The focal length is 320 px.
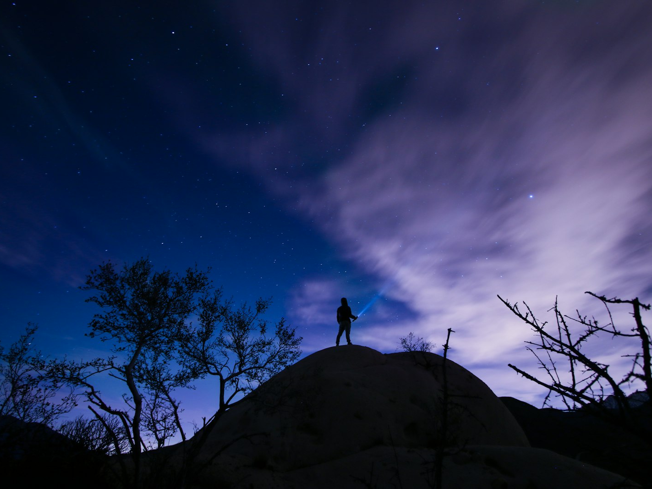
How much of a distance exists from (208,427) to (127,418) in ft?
7.38

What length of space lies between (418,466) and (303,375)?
786cm

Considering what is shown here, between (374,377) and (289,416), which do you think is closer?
(289,416)

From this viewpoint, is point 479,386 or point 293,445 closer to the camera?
point 293,445

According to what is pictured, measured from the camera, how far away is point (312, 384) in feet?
56.4

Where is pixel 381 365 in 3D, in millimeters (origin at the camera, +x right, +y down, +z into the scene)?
(3681, 8052, 20548)

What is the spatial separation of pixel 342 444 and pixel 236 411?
740 centimetres

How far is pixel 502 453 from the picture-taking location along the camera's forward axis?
473 inches

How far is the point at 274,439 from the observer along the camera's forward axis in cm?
1463

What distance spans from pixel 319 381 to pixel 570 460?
37.1 feet

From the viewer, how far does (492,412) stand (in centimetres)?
1823

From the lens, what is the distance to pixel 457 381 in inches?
788

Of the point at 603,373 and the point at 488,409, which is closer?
the point at 603,373

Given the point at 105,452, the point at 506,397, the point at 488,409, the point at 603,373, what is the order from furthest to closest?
the point at 506,397 → the point at 488,409 → the point at 105,452 → the point at 603,373

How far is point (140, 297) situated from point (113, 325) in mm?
1924

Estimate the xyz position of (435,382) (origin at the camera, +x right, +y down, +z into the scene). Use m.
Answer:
(7.13, 9.00, 20.09)

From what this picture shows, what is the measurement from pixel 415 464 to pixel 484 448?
2979mm

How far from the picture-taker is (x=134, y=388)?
46.7 feet

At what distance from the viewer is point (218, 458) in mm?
12841

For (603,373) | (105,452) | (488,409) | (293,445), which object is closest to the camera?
(603,373)

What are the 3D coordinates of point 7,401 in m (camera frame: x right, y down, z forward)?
(-27.31, 13.59, 28.27)

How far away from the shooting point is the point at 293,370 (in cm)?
2052

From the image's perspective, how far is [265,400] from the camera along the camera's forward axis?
16.7 metres
